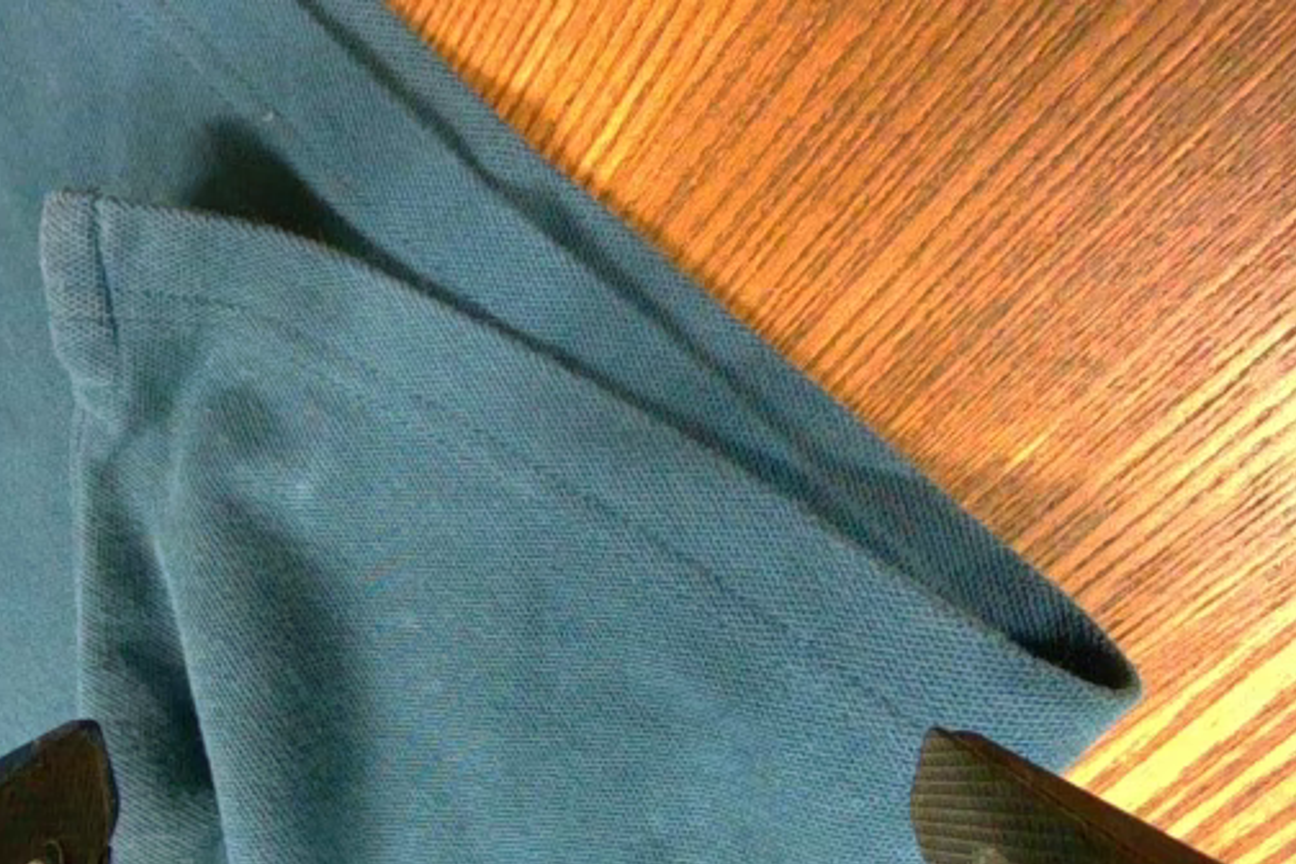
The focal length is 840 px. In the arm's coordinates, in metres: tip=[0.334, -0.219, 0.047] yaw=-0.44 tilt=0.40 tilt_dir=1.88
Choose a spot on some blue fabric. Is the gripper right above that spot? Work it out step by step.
Blue fabric: pixel (515, 615)
Where the gripper would land: (621, 614)
Offset right in the picture ≈ -0.019 m
Offset up in the picture ≈ -0.001 m
Picture right, in the arm's axes = (cos(yaw), sin(yaw)) = (cos(-0.44), sin(-0.44)) = (0.905, -0.426)
Picture up, in the arm's axes = (-sin(yaw), cos(yaw)) = (0.426, 0.905)
Move = offset right · picture right + offset up · picture up = -0.019 · (0.905, -0.426) + (-0.001) · (0.426, 0.905) = (-0.018, 0.007) m
Target = tip + move = (0.334, -0.219) + (-0.018, 0.007) = (0.316, -0.212) m
Length of the move = √((-0.018)² + 0.007²) = 0.019 m
Lined up (within 0.02 m)? 0.019 < 0.02, so yes
